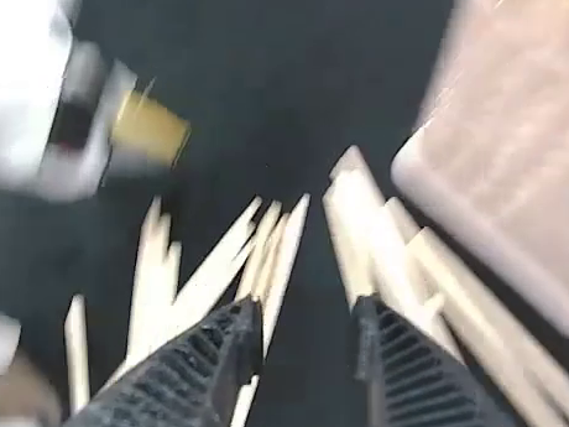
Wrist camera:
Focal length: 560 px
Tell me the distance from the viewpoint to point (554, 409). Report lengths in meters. Its depth is about 0.263 meters.
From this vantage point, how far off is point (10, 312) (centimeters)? About 27.6 centimeters.
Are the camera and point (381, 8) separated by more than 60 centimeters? No.
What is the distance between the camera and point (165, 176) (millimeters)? It's 293 millimeters away.
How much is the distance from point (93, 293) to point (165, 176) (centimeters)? It's about 6.8 centimeters.
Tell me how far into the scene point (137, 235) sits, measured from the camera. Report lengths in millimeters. 285 millimeters from the camera.
